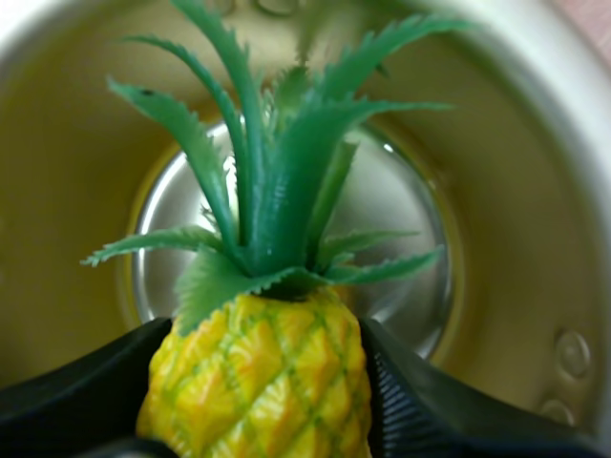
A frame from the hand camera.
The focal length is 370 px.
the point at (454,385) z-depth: 7.5 centimeters
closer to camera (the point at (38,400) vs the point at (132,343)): The point at (38,400)
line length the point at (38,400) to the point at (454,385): 8.0 centimeters
